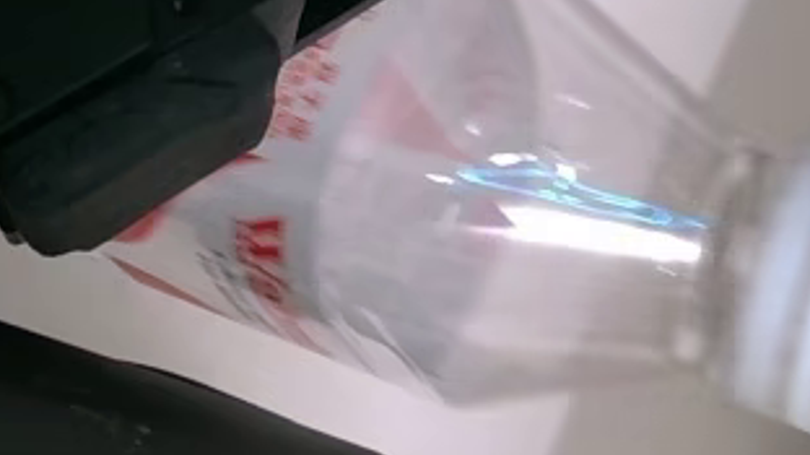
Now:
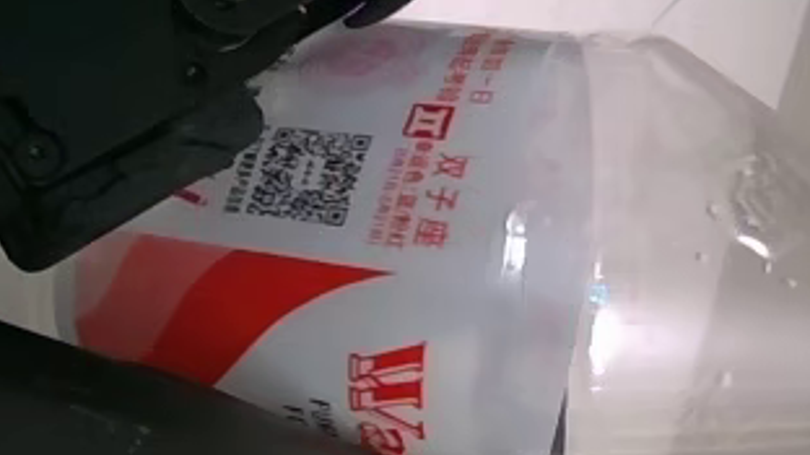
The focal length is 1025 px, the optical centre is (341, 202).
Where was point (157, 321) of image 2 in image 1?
out of view
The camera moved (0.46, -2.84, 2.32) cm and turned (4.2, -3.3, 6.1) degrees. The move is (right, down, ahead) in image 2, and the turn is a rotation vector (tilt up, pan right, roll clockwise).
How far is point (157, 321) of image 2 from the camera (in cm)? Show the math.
In image 1: out of view, so can't triangulate
Depth by eye ≈ 10.5 cm
